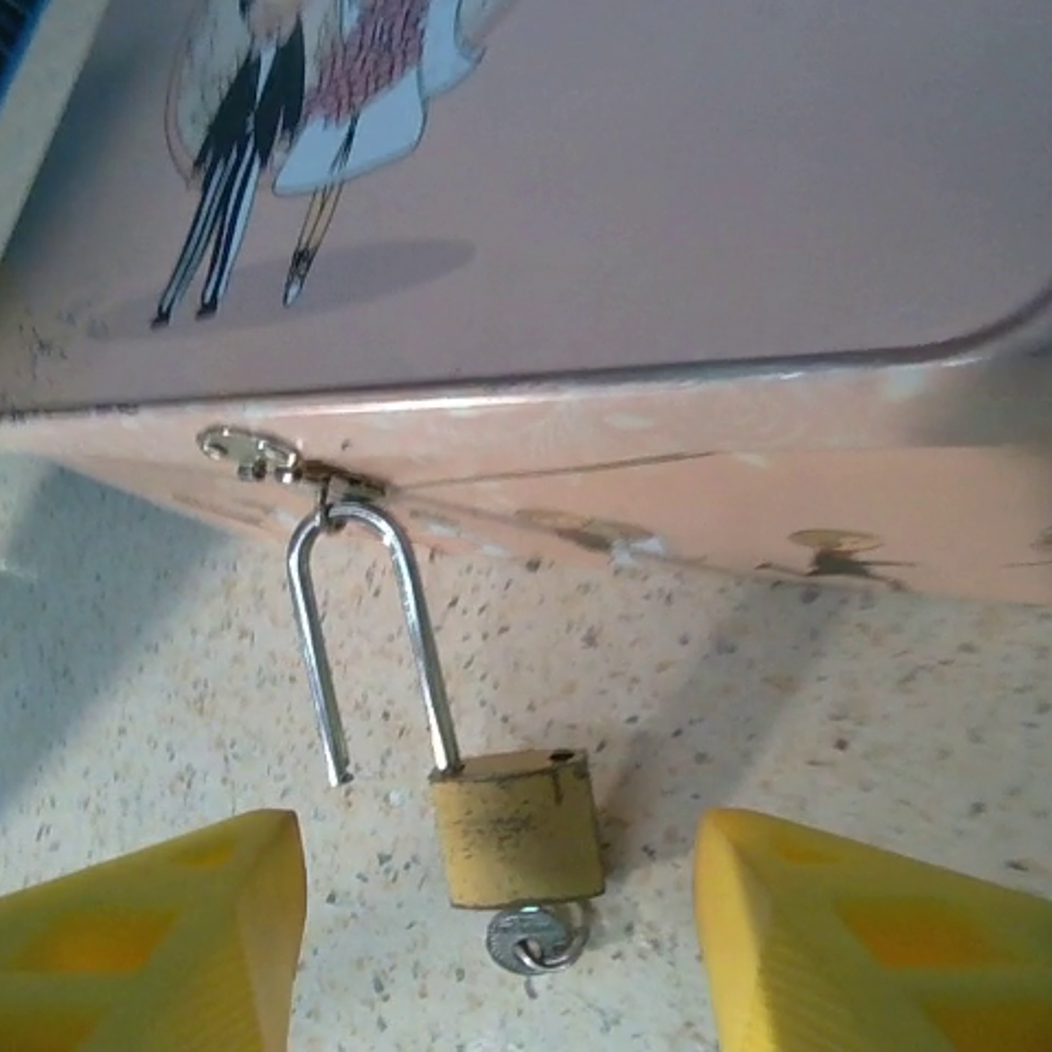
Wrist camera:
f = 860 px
<question>Measured horizontally, which side edge of the photo is a longer distance from the pink tin seen at 768,198: right or left?
(A) left
(B) right</question>
<answer>A</answer>
<question>Would turning the camera to the right make the pink tin seen at 768,198 drift toward the edge of the frame?
(A) yes
(B) no</question>
<answer>B</answer>
